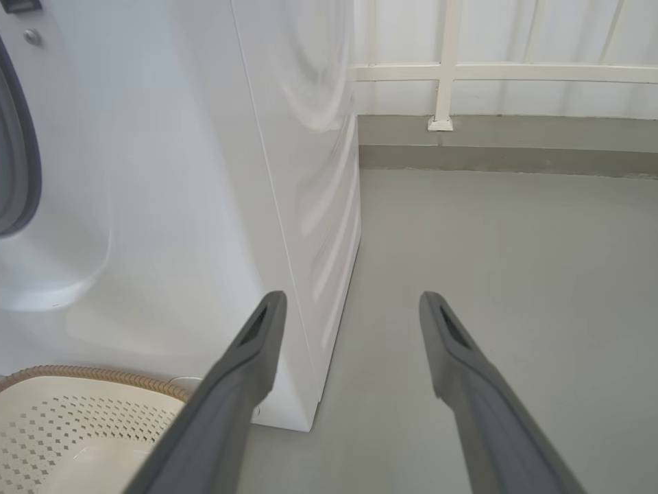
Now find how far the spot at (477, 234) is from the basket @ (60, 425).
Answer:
28.3 inches
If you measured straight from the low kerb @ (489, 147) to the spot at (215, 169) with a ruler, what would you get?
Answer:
31.8 inches
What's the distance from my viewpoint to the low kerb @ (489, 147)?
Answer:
31.9 inches
